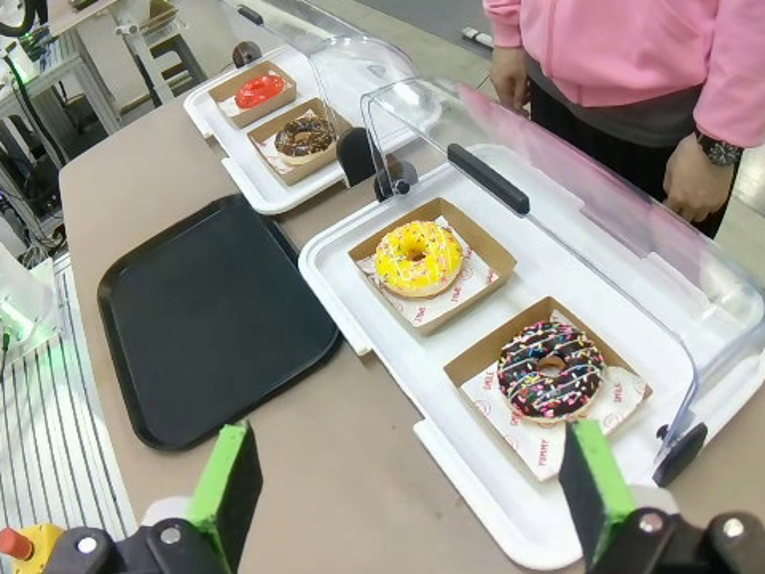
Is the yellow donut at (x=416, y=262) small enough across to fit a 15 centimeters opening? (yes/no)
yes

